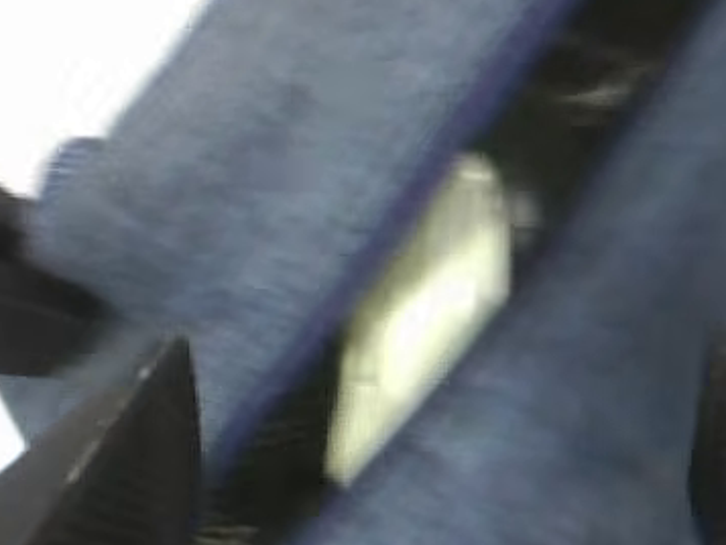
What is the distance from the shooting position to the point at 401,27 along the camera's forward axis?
0.147 m

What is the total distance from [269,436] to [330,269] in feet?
0.098

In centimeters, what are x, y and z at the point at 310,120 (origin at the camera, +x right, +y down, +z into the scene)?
(-0.8, -2.4, 15.5)

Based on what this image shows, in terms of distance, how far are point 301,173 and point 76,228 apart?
4.3cm

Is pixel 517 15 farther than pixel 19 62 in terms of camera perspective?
No

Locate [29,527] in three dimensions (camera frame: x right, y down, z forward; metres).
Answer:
(-0.025, 0.019, 0.082)

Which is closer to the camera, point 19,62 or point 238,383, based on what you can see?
point 238,383

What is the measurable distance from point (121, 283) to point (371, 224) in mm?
47

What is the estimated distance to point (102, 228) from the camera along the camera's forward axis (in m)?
0.171

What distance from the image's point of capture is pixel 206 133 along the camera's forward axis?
0.163m

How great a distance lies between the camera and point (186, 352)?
0.116m

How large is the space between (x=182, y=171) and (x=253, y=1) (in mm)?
30

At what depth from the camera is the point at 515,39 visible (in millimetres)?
139

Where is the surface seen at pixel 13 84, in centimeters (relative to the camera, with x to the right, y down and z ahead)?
(-15.9, -8.7, 46.9)

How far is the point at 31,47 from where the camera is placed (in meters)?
0.467

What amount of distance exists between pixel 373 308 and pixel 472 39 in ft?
0.148

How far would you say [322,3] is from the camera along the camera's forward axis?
0.153 metres

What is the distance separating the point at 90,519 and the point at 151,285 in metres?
0.081

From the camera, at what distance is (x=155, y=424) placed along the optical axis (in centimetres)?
10.6

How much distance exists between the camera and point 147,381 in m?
0.104
